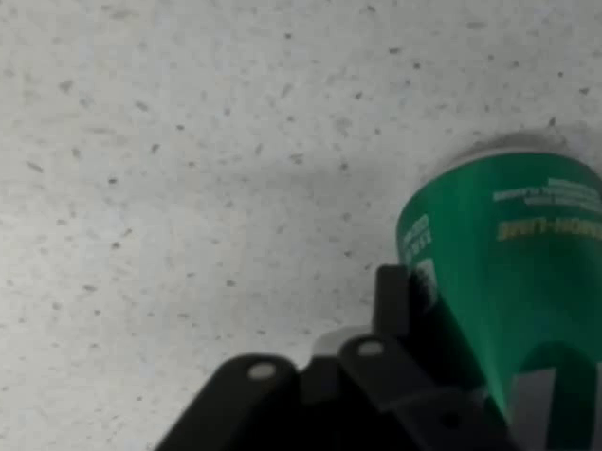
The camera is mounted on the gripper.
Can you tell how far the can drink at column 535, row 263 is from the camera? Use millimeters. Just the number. 137
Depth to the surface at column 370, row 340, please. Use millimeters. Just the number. 123
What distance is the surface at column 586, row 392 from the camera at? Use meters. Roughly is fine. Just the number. 0.12
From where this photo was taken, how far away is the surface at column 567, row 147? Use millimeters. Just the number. 174
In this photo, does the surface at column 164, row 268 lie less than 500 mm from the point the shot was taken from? yes
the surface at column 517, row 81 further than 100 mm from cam yes
